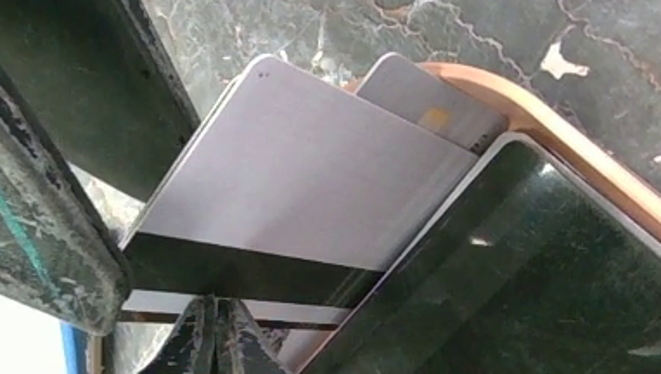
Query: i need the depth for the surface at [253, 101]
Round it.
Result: 12cm
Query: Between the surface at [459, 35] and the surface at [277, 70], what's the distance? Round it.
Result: 9cm
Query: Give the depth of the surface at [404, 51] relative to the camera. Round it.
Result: 20cm
